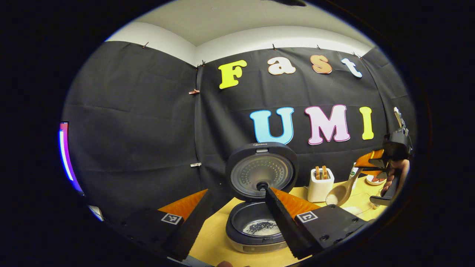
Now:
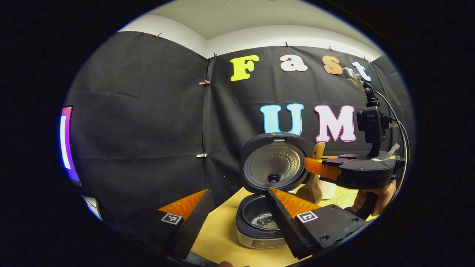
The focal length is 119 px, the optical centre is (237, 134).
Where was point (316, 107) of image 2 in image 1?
[306, 109]
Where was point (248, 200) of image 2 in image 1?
[238, 208]
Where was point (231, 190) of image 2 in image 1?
[227, 197]
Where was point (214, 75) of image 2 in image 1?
[203, 83]
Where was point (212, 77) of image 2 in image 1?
[201, 85]
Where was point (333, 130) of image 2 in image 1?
[326, 131]
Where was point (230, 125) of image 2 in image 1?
[221, 133]
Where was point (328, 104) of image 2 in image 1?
[319, 105]
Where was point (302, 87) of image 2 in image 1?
[291, 90]
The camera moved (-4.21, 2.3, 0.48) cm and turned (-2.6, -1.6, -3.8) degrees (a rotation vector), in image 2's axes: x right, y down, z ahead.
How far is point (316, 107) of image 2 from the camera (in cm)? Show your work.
In image 1: (306, 109)
Lens distortion: too large to triangulate
Depth ~ 72.3 cm
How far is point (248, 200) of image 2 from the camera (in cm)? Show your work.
In image 1: (238, 208)
Lens distortion: too large to triangulate
Depth ~ 34.8 cm
